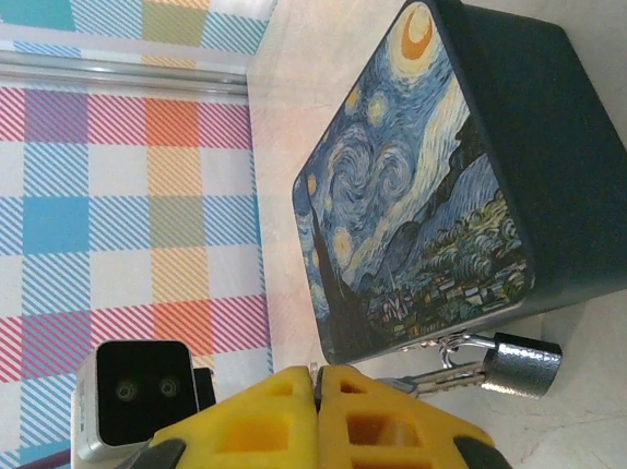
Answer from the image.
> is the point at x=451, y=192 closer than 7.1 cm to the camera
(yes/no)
no
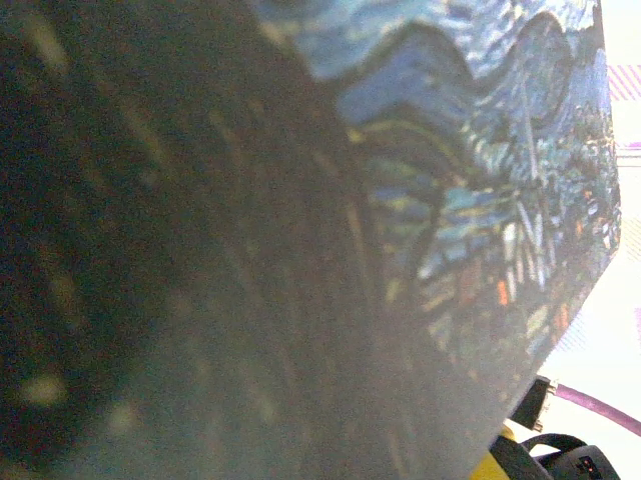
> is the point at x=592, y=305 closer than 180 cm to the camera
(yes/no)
yes
